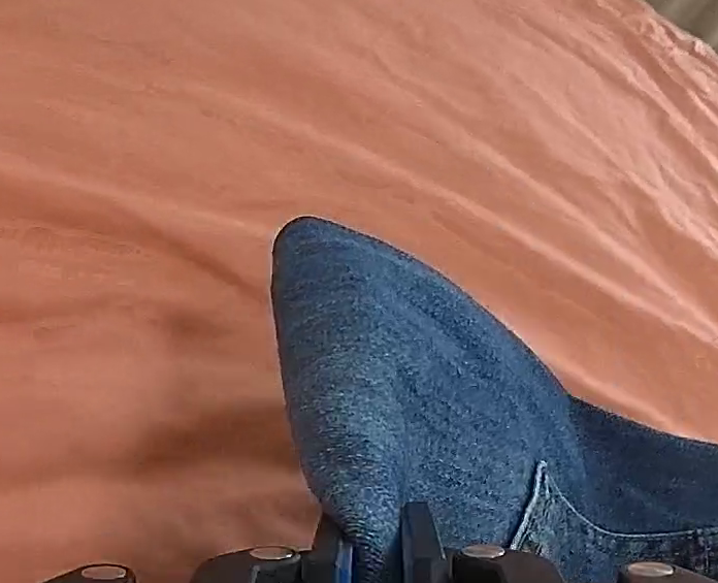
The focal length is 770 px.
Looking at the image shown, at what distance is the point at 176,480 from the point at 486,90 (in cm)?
38.8

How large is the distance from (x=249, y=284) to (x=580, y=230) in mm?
241

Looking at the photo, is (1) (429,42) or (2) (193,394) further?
(1) (429,42)

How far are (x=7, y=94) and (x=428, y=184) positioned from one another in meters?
0.23

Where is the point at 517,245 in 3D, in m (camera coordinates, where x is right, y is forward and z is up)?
(0.091, 0.438, 0.027)

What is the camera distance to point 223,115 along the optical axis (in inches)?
15.66

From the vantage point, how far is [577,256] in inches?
18.25

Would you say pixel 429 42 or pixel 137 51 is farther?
pixel 429 42

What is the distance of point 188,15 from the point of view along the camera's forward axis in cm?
44.6

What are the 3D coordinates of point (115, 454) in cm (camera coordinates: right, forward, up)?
(-8.6, 25.8, -5.7)

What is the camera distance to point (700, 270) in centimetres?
53.6

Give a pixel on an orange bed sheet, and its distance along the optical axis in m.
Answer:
(73,181), 0.322 m

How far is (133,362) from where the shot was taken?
28.5 cm

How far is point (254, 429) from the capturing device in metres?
0.29

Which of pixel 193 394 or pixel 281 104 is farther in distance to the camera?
pixel 281 104

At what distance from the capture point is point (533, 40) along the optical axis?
2.162 feet

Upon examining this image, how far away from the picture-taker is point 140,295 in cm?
30.6

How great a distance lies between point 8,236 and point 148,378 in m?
0.08
